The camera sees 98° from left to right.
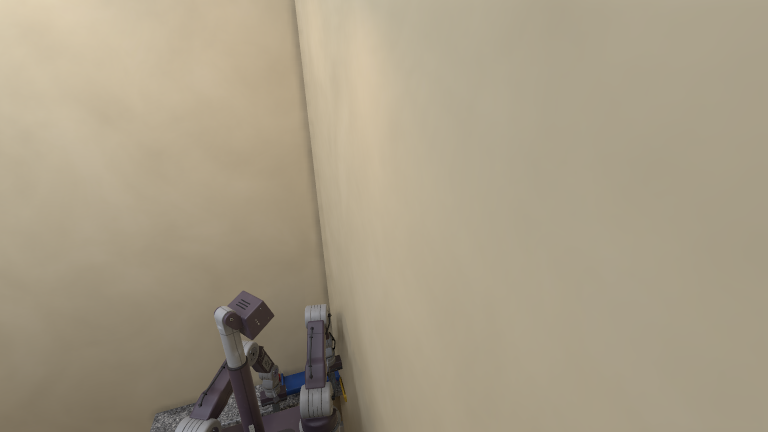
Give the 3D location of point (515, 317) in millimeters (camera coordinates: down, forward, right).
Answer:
(80, 265, 103)

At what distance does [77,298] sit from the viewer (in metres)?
1.34

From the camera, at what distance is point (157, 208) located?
4.329ft

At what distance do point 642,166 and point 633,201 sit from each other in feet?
0.06

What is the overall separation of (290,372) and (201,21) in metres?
1.63

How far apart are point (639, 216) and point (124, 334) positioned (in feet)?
6.06

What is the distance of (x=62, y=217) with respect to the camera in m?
1.23

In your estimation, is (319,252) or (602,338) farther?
(319,252)

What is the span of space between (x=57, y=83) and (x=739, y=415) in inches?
64.17

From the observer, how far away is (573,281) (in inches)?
8.08

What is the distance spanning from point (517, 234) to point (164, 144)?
4.556 ft

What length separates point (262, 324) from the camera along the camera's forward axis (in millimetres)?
869

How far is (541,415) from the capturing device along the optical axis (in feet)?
0.83

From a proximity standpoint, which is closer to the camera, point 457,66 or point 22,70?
point 457,66

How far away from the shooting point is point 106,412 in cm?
153.4

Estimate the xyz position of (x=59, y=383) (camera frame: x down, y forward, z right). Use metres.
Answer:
(0.707, 1.424, -1.370)

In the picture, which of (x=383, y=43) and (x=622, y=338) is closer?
(x=622, y=338)

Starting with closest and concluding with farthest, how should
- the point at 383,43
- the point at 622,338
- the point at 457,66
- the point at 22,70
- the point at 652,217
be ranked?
1. the point at 652,217
2. the point at 622,338
3. the point at 457,66
4. the point at 383,43
5. the point at 22,70

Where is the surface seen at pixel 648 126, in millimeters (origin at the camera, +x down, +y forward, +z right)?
(-40, 152, 119)

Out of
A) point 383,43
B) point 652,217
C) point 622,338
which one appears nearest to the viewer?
point 652,217

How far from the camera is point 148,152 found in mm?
1247

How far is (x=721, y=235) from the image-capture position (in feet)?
0.43

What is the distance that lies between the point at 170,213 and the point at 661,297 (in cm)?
153.6
